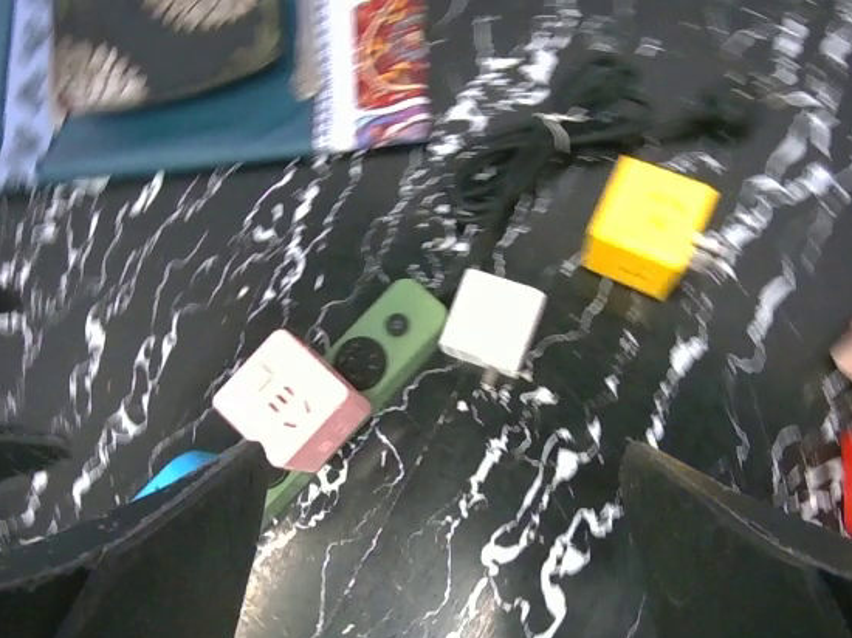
If this photo were rotated a full 360 degrees, would the yellow block at (x=652, y=212) end up to the left or right of the green power strip?
Right
To make the green power strip's bounding box enclose the yellow block at (x=652, y=212) as well, do you extend it on the right or left side?
Right
Scanning the photo bottom row first and moving up, which gets encountered later, the green power strip or the yellow block at (x=652, y=212)?
The yellow block
